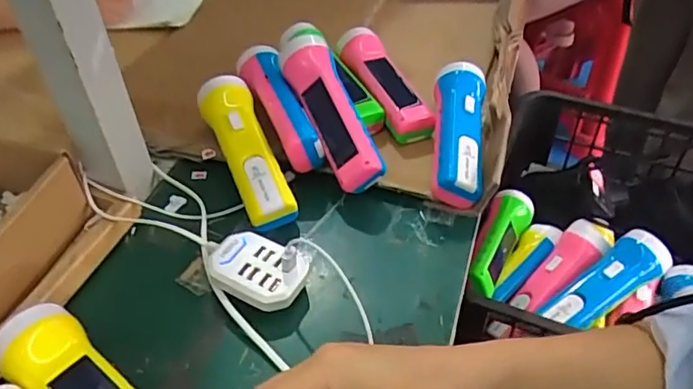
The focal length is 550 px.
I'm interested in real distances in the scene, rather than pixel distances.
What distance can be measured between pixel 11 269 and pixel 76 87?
0.472ft

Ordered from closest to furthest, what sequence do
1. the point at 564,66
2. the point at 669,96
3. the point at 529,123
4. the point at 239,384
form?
the point at 239,384, the point at 529,123, the point at 669,96, the point at 564,66

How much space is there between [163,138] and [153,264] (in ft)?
0.551

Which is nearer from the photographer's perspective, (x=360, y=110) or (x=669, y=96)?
(x=360, y=110)

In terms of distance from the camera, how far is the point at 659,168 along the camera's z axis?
0.755m

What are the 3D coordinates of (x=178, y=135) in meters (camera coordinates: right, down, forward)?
(-0.174, -0.061, 0.570)

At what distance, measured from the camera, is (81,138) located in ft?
1.517

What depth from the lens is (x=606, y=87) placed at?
1462 millimetres

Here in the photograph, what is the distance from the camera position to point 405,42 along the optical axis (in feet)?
2.947

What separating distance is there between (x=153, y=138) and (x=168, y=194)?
10.3cm

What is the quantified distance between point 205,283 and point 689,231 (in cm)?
60.6

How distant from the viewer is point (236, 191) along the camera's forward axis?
19.50 inches

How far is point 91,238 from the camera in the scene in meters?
0.444

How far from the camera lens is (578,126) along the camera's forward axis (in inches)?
31.58

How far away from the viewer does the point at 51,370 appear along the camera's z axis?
0.346m

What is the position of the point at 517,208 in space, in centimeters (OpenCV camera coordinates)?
(20.7, 1.7, 66.7)

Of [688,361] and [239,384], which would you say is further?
[239,384]

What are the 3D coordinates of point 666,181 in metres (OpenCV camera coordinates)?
(0.433, -0.018, 0.746)

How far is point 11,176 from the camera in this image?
0.474 metres

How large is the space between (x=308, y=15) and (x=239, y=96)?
635 mm

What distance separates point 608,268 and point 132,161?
477 millimetres

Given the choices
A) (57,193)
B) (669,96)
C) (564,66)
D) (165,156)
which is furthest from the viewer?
(564,66)
